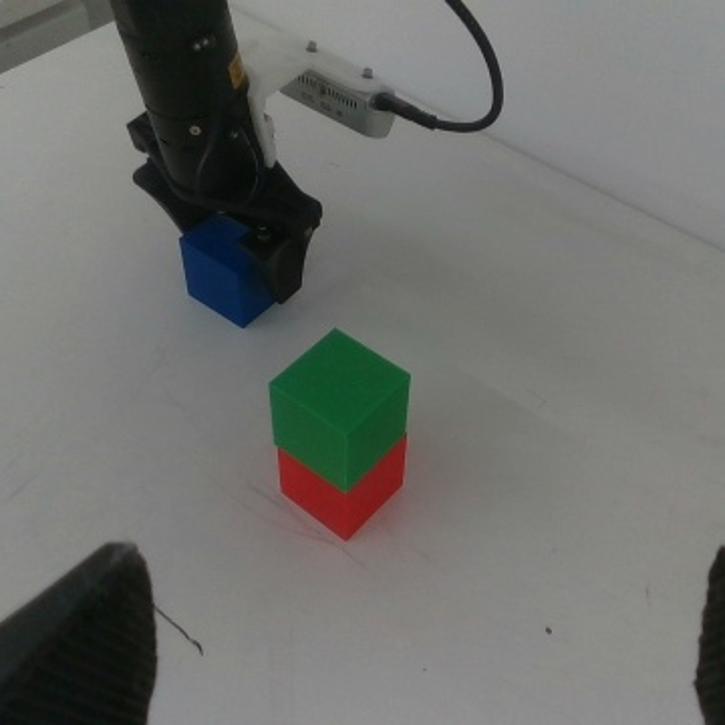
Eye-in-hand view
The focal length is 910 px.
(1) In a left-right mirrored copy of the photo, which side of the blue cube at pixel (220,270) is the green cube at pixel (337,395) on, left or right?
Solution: left
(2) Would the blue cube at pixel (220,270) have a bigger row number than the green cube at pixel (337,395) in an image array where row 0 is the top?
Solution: no
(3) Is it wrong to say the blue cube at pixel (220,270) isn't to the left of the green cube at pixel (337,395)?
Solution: yes
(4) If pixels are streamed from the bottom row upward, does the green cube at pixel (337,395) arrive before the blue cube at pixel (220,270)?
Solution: yes
